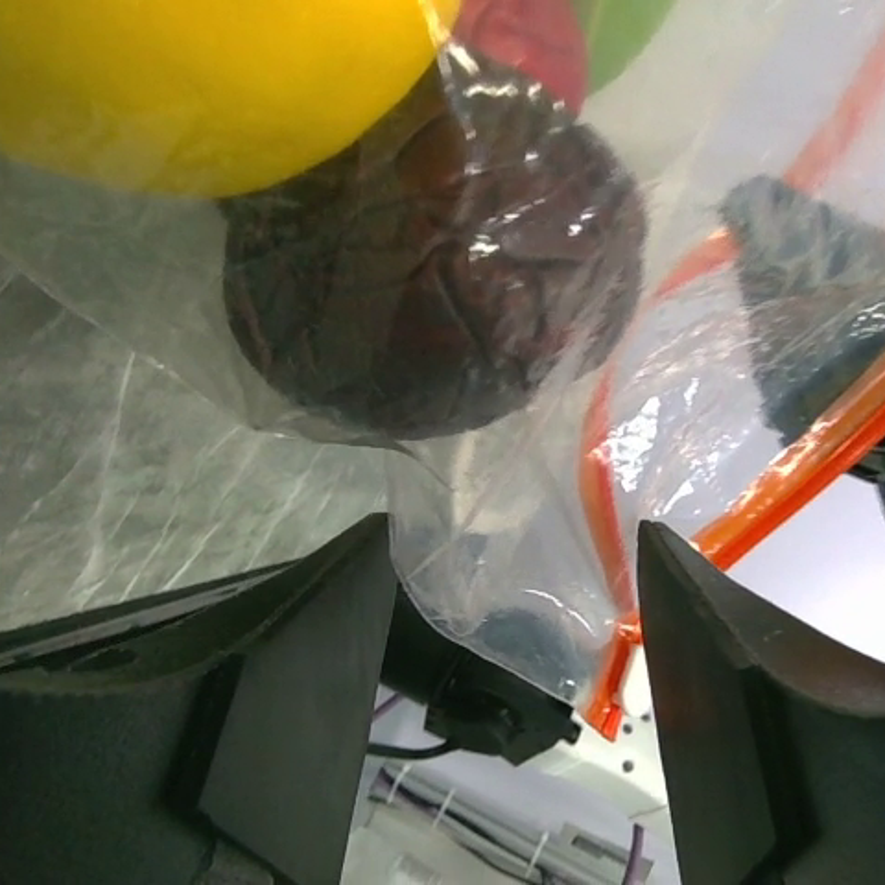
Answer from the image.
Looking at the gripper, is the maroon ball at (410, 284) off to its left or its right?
For the maroon ball at (410, 284), it's left.
